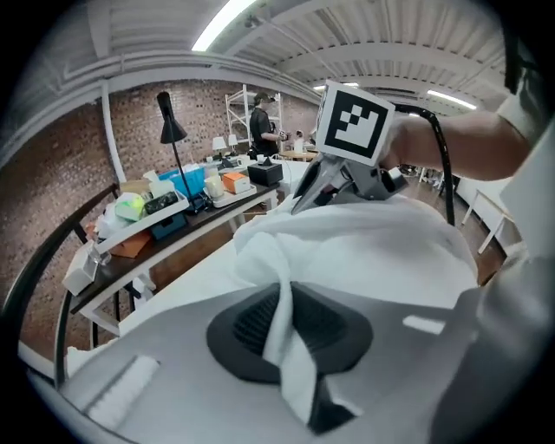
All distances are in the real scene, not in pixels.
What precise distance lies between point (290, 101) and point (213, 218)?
175.85 inches

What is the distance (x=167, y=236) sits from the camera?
1.322ft

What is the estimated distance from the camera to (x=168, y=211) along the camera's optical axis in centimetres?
37.2

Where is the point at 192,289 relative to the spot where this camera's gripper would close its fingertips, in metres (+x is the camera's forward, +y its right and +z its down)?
(0.123, -0.200, 0.099)

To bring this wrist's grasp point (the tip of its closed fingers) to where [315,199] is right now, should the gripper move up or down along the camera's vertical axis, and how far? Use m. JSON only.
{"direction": "up", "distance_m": 0.079}

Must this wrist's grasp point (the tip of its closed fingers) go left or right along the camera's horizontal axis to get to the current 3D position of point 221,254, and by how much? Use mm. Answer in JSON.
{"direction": "left", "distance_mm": 157}

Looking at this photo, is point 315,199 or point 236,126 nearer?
point 315,199

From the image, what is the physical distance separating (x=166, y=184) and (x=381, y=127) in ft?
2.172

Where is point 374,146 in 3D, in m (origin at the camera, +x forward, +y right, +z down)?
(0.100, 0.088, -0.068)

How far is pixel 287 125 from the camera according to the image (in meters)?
3.474

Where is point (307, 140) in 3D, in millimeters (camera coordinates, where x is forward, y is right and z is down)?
(4508, 1009, -2966)

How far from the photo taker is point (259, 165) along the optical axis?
77.3 cm

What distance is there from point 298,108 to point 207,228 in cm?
484.2

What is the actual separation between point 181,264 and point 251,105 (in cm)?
326.1

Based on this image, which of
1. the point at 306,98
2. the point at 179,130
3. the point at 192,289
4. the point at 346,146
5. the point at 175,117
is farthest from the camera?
the point at 306,98

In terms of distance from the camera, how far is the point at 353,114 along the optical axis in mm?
86

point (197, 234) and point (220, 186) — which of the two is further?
point (220, 186)

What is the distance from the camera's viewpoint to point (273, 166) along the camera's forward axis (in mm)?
700

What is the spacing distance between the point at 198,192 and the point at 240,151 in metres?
2.398

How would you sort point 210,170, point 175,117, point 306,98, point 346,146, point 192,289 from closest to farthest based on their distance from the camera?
1. point 346,146
2. point 192,289
3. point 210,170
4. point 175,117
5. point 306,98

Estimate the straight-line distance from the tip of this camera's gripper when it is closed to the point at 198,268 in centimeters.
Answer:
27.9

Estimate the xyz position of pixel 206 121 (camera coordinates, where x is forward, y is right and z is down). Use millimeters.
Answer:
(1937, -1385, -1824)

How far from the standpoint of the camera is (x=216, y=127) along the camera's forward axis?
2121 millimetres

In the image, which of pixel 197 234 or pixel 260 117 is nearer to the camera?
pixel 197 234

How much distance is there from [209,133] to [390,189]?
9.593 feet

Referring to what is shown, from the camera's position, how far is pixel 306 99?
3.535 m

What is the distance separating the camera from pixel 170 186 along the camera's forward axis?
438mm
